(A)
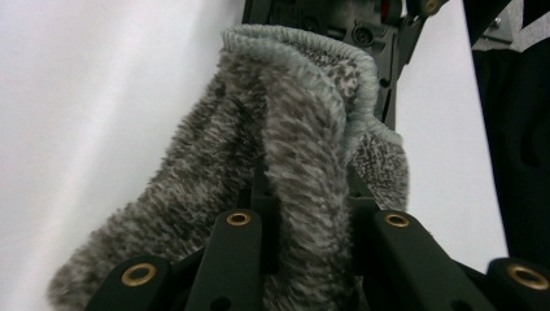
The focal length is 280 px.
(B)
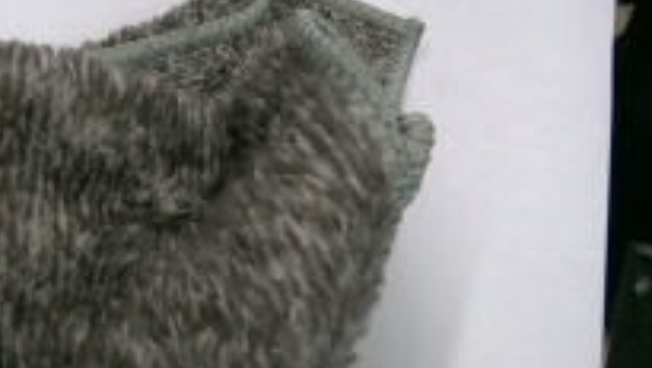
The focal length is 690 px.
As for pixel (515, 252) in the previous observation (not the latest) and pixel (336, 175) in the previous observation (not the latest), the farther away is pixel (515, 252) in the previous observation (not the latest).
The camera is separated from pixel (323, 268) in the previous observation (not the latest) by 72mm.
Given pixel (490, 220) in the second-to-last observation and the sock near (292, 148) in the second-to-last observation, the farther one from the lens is pixel (490, 220) in the second-to-last observation.
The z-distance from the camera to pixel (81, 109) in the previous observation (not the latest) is 146mm.
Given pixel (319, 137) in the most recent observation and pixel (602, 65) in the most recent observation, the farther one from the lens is pixel (602, 65) in the most recent observation.
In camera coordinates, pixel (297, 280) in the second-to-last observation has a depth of 74mm.
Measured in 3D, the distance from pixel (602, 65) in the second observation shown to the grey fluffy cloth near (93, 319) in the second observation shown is 190mm.
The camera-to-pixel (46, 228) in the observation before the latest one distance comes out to 125mm.
